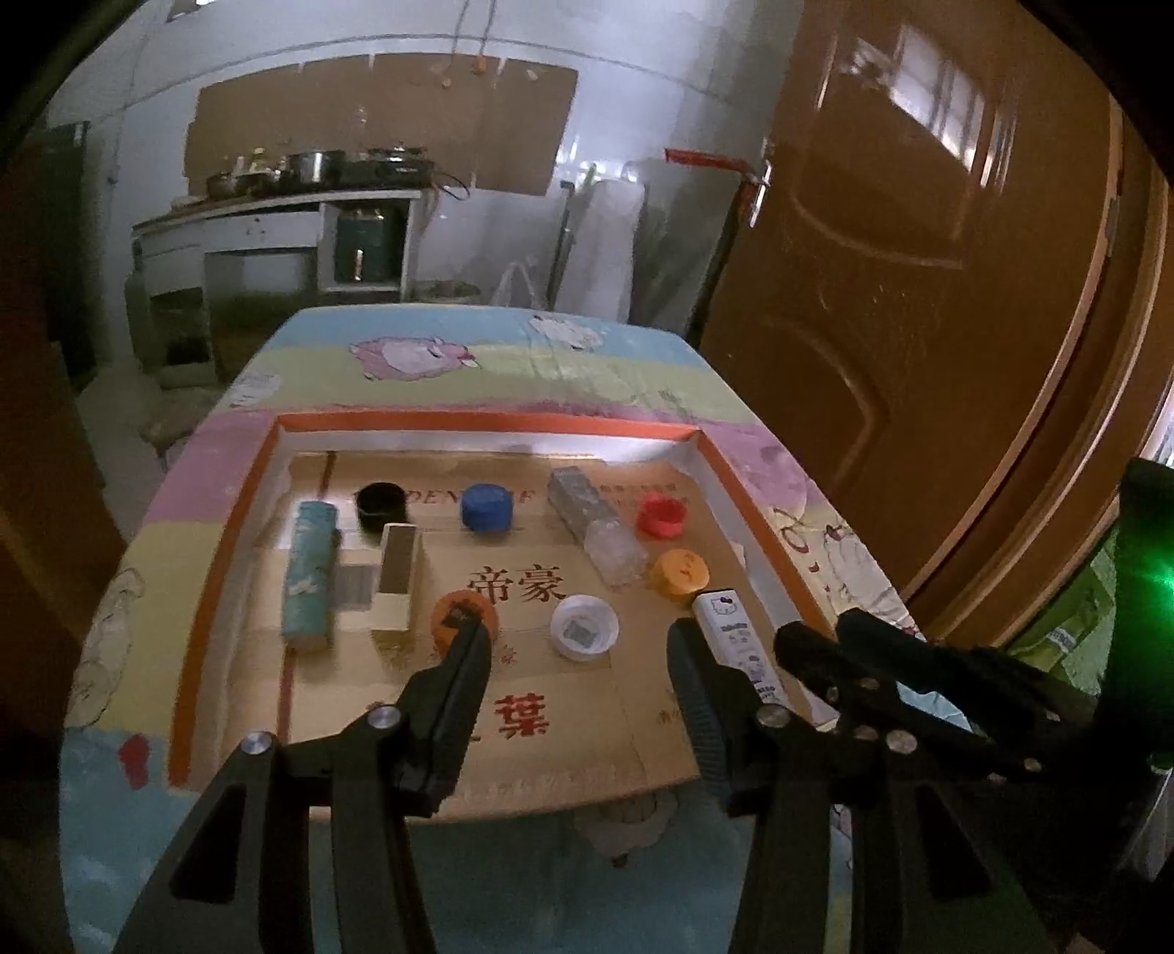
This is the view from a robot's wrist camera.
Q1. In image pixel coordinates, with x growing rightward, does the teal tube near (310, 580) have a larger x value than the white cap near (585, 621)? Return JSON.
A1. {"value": "no"}

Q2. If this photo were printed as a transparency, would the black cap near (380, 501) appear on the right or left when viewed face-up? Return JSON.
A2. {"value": "left"}

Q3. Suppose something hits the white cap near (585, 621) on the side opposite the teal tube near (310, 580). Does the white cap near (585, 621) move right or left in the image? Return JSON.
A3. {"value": "left"}

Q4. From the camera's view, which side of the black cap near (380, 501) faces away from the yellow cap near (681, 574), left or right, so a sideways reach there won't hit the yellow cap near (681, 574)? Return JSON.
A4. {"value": "left"}

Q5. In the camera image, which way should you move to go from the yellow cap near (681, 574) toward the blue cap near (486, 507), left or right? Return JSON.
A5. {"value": "left"}

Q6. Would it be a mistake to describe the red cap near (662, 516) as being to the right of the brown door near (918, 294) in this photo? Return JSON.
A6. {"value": "yes"}

